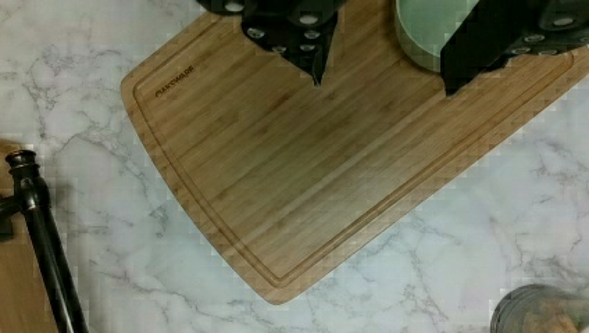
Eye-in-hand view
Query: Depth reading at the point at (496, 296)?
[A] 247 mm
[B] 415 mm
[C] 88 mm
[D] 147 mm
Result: [B]
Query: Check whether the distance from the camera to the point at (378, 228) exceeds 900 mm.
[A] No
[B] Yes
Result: [A]
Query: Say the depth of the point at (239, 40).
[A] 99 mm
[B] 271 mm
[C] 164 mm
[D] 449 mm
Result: [D]
